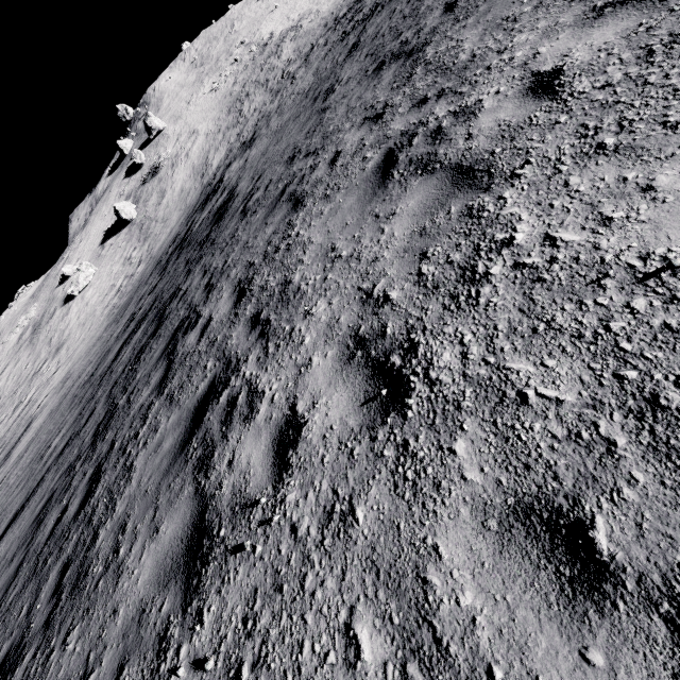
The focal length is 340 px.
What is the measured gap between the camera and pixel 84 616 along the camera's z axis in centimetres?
343

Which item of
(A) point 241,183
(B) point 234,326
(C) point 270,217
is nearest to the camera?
(B) point 234,326

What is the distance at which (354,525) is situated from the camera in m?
2.03

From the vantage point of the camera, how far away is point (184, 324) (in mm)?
7602

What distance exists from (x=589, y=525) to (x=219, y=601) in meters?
2.36

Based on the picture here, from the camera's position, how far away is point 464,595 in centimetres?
149

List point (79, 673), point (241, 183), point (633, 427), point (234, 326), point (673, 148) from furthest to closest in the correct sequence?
point (241, 183), point (234, 326), point (79, 673), point (673, 148), point (633, 427)

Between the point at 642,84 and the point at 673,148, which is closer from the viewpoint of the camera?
the point at 673,148

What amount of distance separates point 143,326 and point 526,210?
12.2m

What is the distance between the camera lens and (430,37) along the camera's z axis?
6.78 metres

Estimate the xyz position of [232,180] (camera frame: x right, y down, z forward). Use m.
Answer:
(-5.76, -8.54, 18.16)

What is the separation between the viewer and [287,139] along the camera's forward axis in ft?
40.8

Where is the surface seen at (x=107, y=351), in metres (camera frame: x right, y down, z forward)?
(-10.30, 0.50, 15.09)

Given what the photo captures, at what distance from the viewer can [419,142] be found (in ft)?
14.4

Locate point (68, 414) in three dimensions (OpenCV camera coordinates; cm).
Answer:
(-994, 274, 1245)

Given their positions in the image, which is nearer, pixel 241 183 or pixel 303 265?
pixel 303 265

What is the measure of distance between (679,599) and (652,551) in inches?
5.4

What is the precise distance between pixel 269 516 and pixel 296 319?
2.11 m

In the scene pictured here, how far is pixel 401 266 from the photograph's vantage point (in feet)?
10.4

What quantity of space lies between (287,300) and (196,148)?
41.5m

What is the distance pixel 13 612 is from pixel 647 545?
7.55 m

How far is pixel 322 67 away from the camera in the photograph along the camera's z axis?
17.3m
